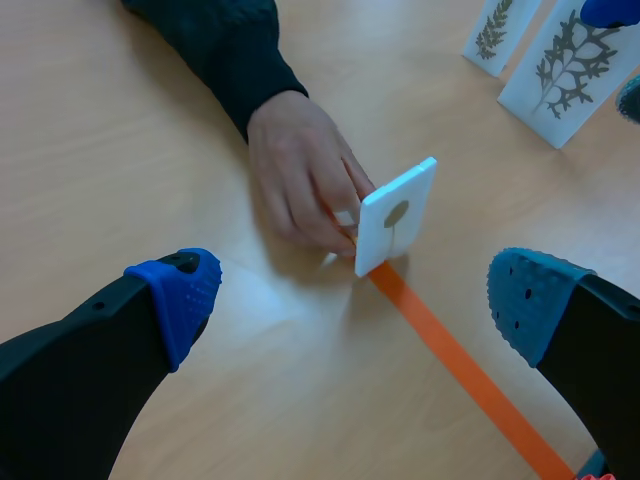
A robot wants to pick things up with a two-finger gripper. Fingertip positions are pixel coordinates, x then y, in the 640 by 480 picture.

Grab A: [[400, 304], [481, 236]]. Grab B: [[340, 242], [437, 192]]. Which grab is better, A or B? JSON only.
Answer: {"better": "B", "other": "misses"}

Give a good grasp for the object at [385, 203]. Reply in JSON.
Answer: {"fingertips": [[365, 182], [423, 241]]}

